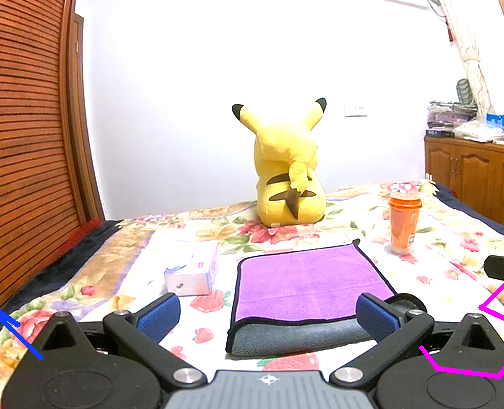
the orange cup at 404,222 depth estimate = 0.540 m
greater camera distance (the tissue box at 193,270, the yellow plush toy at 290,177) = the yellow plush toy
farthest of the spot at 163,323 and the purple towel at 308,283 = the purple towel at 308,283
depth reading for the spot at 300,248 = 0.668 m
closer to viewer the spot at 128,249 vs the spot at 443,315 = the spot at 443,315
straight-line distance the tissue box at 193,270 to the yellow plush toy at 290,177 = 0.468 m
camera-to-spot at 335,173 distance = 1.899 m
